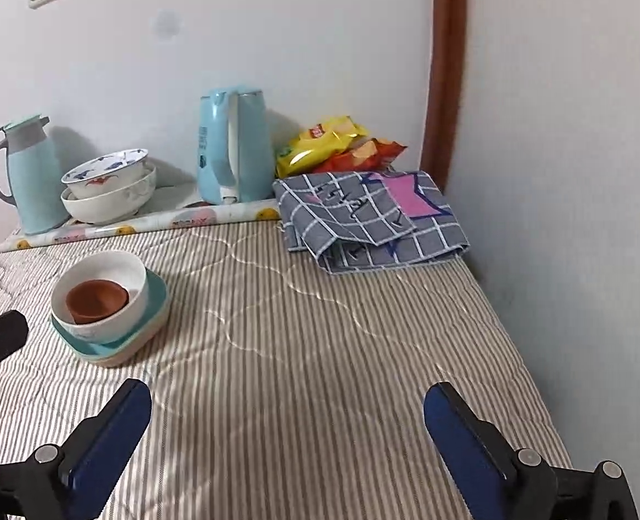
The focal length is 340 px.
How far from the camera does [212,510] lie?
213 mm

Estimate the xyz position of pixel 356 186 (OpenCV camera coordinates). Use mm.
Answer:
(59, -116, 525)

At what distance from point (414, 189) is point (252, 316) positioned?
1.077 ft

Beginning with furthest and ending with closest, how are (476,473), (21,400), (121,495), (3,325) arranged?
(21,400) → (121,495) → (3,325) → (476,473)

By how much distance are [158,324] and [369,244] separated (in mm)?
305

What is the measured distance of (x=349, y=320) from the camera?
39.5cm

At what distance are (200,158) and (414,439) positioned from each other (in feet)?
1.73

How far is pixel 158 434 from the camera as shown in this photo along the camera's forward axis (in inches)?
10.27

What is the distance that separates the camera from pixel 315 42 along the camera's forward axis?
569 millimetres

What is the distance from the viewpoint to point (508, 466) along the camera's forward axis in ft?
0.21

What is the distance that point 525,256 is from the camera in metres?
0.50

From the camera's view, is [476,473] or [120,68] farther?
[120,68]

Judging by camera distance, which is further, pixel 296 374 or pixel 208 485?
pixel 296 374

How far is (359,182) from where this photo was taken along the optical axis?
526 millimetres

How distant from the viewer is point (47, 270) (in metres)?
0.44

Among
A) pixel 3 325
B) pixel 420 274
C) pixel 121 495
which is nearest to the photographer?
pixel 3 325

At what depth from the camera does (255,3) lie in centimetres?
50.1

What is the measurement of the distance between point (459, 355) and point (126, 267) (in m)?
0.40

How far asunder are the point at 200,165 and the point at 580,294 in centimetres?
63.9

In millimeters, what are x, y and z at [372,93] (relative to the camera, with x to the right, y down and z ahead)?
(115, -351, 650)

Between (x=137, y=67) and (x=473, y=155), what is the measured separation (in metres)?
0.69

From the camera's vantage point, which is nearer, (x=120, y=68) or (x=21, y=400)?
(x=21, y=400)

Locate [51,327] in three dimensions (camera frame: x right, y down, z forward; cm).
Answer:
(-36.4, 8.5, 34.8)
